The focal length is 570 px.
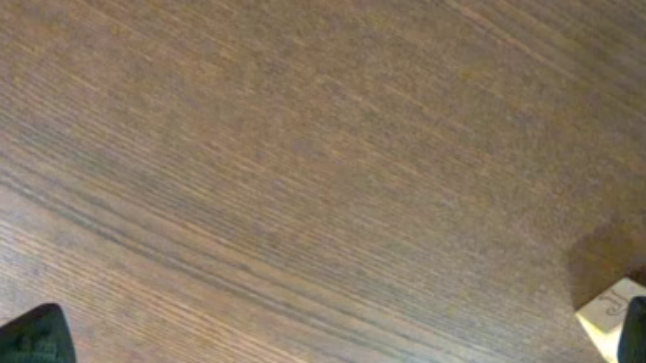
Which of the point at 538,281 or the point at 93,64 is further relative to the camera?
the point at 538,281

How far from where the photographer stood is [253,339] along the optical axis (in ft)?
0.914

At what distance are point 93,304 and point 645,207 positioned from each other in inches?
10.62

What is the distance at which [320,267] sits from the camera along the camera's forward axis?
275 millimetres

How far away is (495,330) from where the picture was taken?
283 mm

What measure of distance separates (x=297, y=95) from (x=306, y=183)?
0.041m

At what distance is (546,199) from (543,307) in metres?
0.054

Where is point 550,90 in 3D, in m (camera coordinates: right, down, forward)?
(0.111, -0.044, 0.269)

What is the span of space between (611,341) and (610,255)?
0.044 metres

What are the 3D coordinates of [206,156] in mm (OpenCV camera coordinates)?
(-54, -12, 267)

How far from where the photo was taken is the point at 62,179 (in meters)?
0.266

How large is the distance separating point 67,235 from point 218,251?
0.069 metres

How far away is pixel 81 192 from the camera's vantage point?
26.7cm

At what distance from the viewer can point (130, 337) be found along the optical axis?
10.87 inches

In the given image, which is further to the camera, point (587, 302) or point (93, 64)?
point (587, 302)

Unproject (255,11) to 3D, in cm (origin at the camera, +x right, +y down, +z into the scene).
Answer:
(-3.1, -7.9, 25.9)

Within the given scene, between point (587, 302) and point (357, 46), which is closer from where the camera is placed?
point (357, 46)

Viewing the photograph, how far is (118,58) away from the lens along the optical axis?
0.852ft

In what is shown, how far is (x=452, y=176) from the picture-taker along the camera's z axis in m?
0.272

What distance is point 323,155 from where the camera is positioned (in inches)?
10.59

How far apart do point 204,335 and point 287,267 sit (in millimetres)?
50
